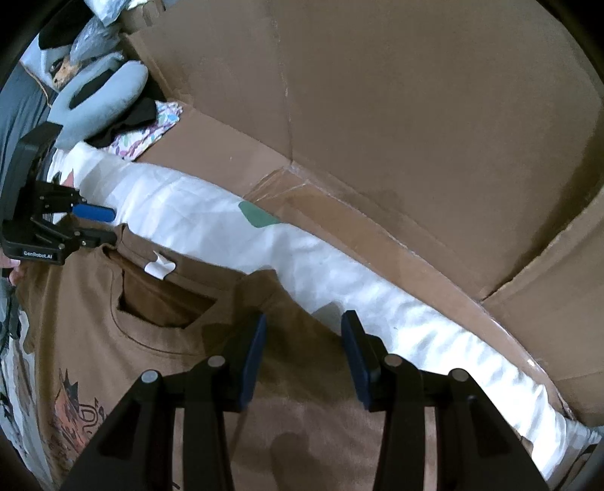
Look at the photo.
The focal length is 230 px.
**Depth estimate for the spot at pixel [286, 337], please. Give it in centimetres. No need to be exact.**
13 cm

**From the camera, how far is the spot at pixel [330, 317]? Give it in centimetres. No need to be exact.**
14 cm

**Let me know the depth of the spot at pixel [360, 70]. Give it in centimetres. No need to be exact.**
11 cm

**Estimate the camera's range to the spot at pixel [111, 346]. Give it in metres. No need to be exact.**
0.13 m

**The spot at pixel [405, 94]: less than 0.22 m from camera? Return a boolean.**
true

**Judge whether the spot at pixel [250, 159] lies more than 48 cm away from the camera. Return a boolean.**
false

